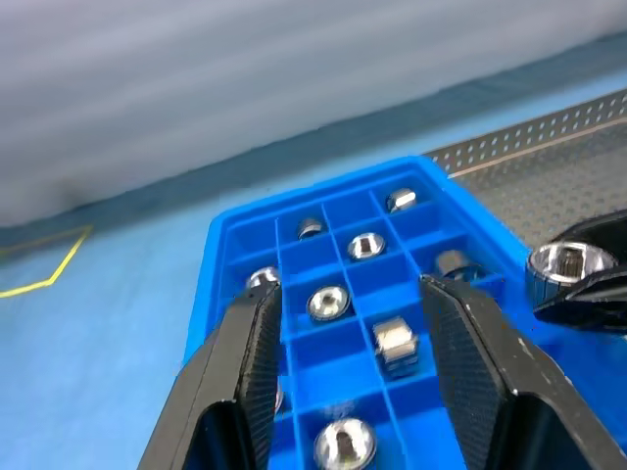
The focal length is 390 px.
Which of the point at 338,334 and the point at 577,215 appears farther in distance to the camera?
the point at 577,215

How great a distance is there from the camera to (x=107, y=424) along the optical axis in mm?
283

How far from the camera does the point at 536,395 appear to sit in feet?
0.198

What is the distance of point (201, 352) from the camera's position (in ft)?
0.233

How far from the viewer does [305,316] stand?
0.309m

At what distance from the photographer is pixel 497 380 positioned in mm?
63

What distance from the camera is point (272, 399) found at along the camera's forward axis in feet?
0.271

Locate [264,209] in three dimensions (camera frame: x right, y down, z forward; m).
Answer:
(-0.052, -0.028, 0.389)

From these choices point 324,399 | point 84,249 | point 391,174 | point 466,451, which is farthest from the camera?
point 84,249

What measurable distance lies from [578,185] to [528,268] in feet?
0.868

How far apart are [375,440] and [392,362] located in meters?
0.049

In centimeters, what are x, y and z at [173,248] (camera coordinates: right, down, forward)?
(-17.7, 1.5, 48.0)

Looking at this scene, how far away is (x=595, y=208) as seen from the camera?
1.156 feet

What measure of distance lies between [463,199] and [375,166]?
114 mm

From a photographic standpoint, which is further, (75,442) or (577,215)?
(577,215)

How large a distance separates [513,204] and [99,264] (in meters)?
0.497

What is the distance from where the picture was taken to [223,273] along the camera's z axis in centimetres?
32.8

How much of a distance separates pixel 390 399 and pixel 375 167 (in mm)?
245

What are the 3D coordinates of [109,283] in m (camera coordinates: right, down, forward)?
(-0.243, 0.056, 0.448)

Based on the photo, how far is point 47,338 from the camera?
1.279 ft

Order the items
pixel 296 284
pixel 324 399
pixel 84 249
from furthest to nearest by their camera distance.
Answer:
pixel 84 249
pixel 296 284
pixel 324 399

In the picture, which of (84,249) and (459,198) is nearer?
(459,198)

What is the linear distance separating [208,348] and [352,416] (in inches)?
6.84
